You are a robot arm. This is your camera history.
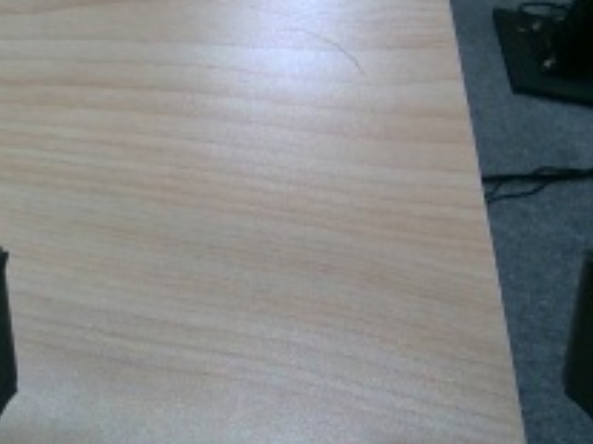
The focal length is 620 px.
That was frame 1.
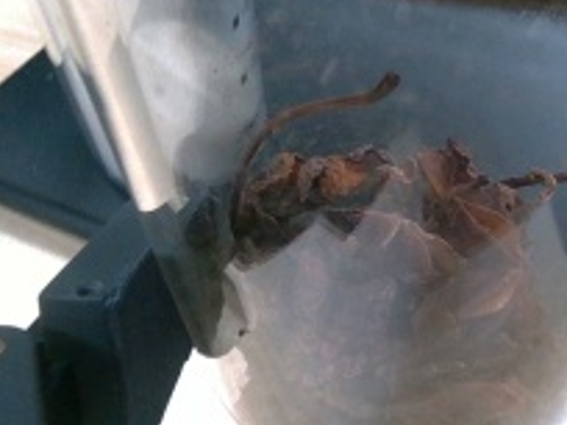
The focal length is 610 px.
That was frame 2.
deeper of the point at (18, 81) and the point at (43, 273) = the point at (18, 81)
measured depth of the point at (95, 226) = 8.2 inches
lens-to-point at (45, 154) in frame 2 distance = 9.1 inches
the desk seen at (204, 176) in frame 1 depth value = 5.8 inches
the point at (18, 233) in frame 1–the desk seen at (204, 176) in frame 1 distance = 1.7 inches
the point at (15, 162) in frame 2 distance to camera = 9.0 inches
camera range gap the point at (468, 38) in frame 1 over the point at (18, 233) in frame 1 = 52.0 inches
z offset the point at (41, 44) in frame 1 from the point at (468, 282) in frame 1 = 0.9 inches
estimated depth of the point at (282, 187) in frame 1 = 5.9 inches
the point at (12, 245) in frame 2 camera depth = 8.7 inches
